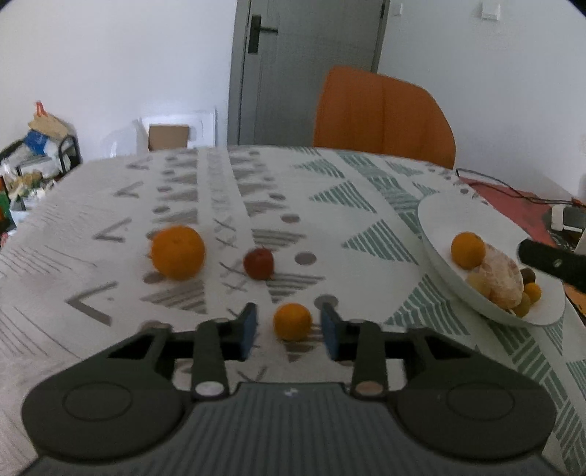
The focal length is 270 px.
Q1. Looking through the back of a transparency of this image, is the peeled citrus on the right or left of the small red fruit seen at (259,263)?
(A) right
(B) left
A1. B

Q2. After a left-right flip of the image, is the small red fruit seen at (259,263) to the left or right of the peeled citrus?
(A) right
(B) left
A2. A

